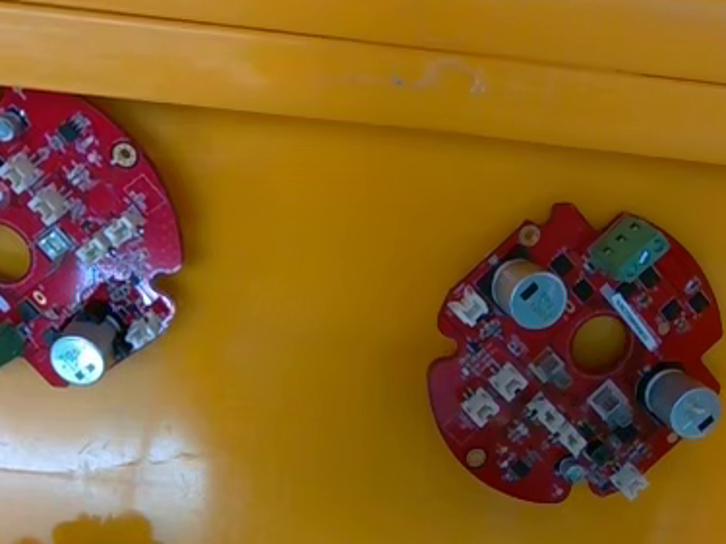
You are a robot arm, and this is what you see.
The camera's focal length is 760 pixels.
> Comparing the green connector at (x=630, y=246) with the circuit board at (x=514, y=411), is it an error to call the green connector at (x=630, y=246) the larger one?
Yes.
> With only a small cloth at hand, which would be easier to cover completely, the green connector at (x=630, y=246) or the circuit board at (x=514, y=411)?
The green connector.
